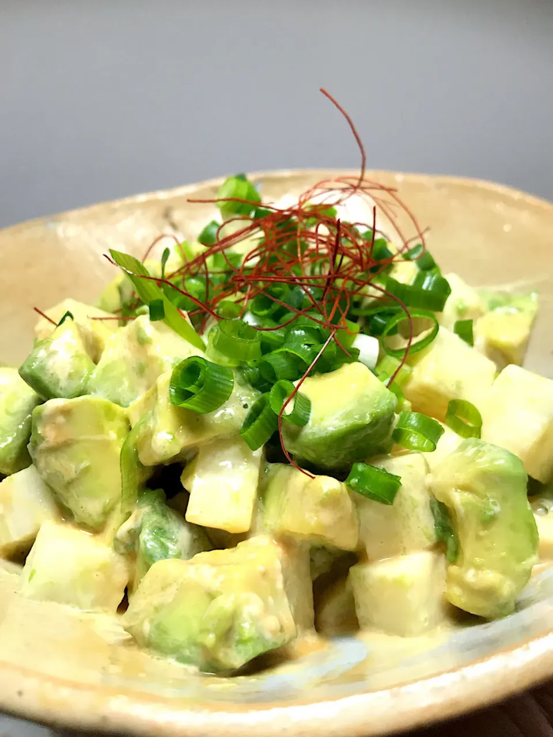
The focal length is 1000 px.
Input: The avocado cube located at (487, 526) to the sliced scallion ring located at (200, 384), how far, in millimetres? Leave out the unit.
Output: 47
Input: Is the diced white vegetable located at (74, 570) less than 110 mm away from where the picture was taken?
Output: No.
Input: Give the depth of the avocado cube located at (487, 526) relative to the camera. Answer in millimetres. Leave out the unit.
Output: 145
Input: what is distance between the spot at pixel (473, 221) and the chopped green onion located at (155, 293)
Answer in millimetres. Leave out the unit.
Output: 90
